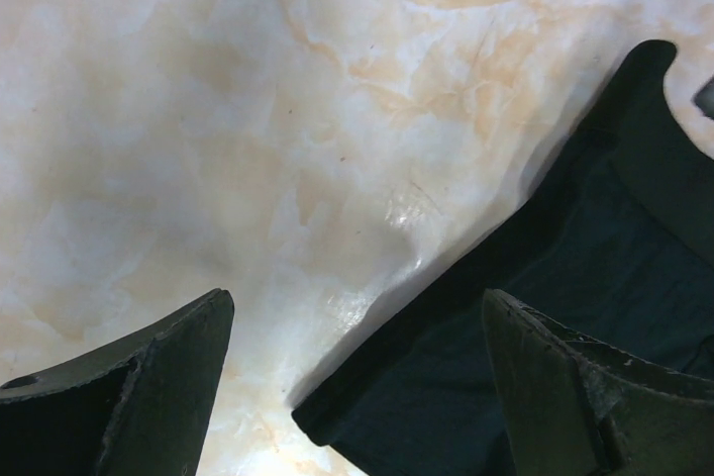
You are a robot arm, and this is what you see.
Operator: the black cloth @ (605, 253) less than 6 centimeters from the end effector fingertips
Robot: No.
